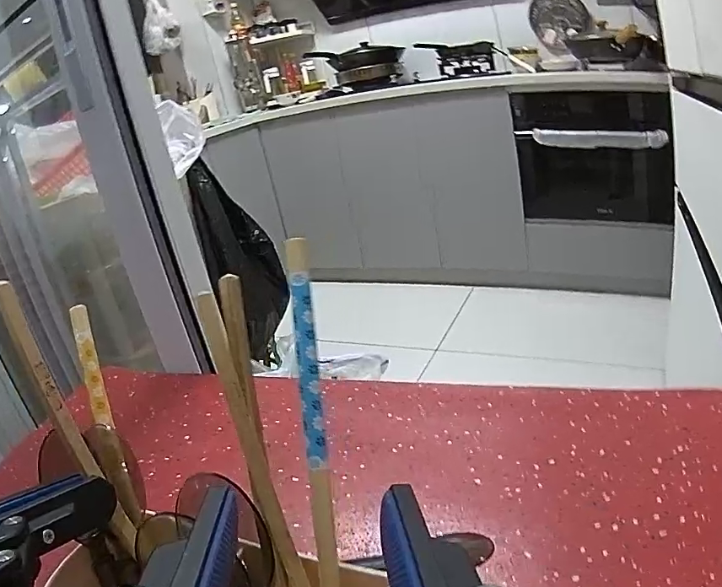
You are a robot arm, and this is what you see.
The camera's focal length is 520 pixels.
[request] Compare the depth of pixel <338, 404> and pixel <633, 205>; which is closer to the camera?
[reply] Pixel <338, 404>.
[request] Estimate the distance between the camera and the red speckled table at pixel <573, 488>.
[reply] 32.8 centimeters.
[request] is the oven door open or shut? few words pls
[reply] Shut
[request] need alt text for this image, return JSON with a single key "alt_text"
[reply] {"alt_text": "Wrist camera view over a red speckled surface with upright chopsticks in front and a kitchen with grey cabinets behind"}
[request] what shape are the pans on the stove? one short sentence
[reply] They are round and fairly shallow, with long handles.
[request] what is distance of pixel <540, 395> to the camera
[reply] 43.7 centimeters.
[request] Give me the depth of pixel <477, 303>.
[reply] 187.1 centimeters.
